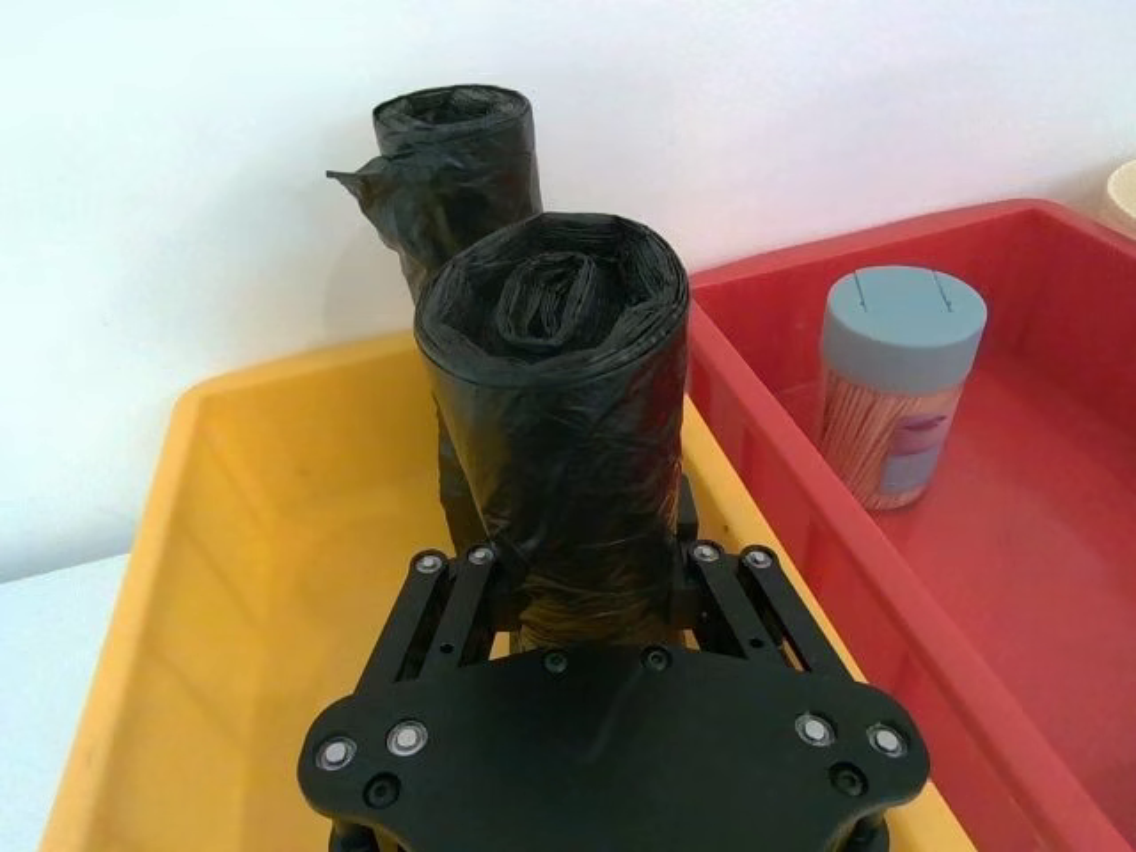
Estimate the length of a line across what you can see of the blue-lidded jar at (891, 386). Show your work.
True size ≈ 4.5 cm
Edge pixels: (824, 366), (956, 406)
Apparent size = √((956 − 824)² + (406 − 366)²) = 138 px
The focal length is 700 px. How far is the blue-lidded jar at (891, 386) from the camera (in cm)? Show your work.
Depth = focal length × true size ÷ apparent size = 700 × 4.5 ÷ 138 = 22.8 cm
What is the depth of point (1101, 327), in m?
0.281
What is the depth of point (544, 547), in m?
0.134
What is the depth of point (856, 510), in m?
0.186
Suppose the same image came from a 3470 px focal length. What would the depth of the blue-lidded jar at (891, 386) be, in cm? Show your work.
Depth = focal length × true size ÷ apparent size = 3470 × 4.5 ÷ 138 = 113.2 cm
